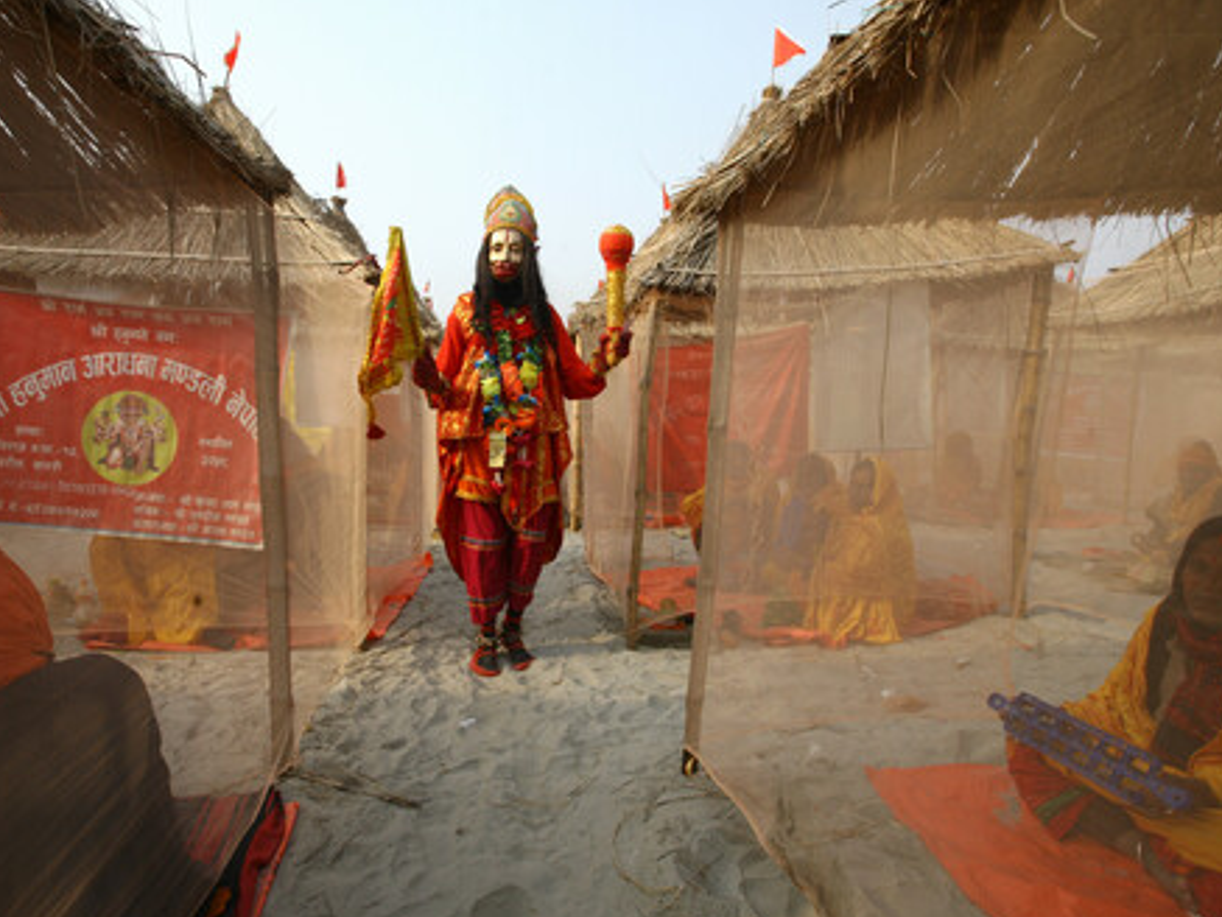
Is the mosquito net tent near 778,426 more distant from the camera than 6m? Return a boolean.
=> false
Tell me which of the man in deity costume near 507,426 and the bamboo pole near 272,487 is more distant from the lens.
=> man in deity costume
